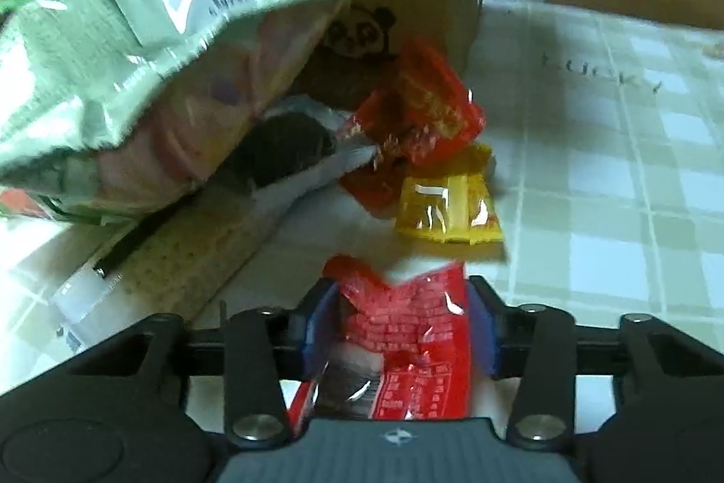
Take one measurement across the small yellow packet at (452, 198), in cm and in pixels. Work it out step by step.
True size ≈ 3.9 cm
Opposite edges: (399, 207), (490, 193)
Apparent size = √((490 - 399)² + (207 - 193)²) = 92 px
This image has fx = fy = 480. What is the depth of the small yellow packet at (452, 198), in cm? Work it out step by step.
Depth = focal length · true size / apparent size = 480 · 3.9 / 92 = 20.3 cm
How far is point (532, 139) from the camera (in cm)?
25.1
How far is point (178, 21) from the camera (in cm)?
12.5
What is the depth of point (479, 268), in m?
0.187
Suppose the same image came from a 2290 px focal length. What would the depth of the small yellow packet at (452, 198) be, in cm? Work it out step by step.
Depth = focal length · true size / apparent size = 2290 · 3.9 / 92 = 97.1 cm
